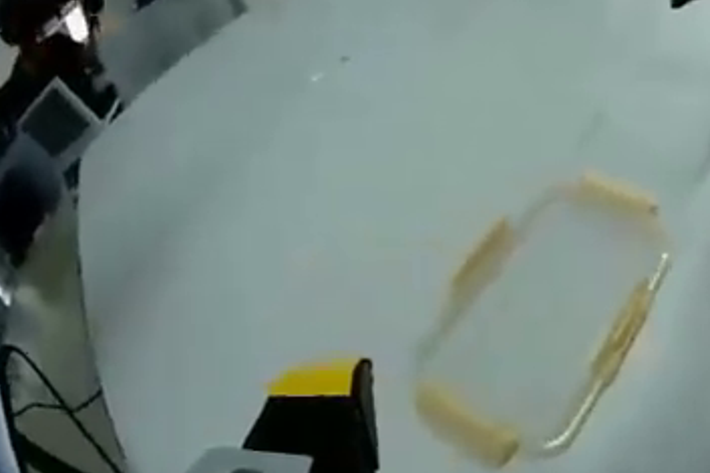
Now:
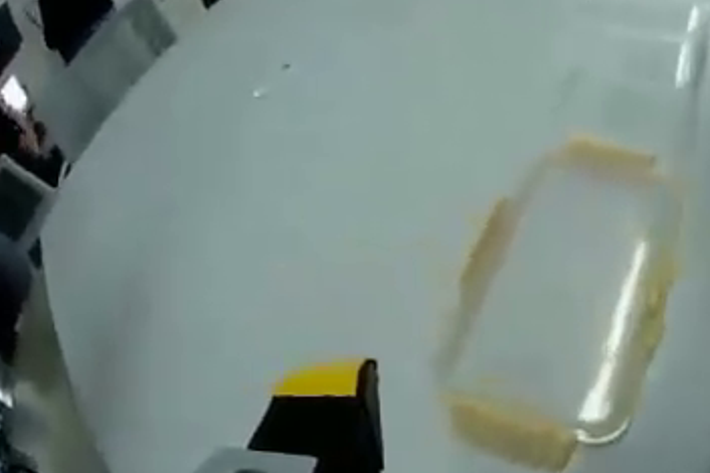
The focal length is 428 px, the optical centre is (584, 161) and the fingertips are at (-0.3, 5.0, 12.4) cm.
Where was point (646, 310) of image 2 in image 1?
[610, 343]
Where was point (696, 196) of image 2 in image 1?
[691, 248]
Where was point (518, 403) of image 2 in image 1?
[480, 402]
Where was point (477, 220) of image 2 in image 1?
[480, 231]
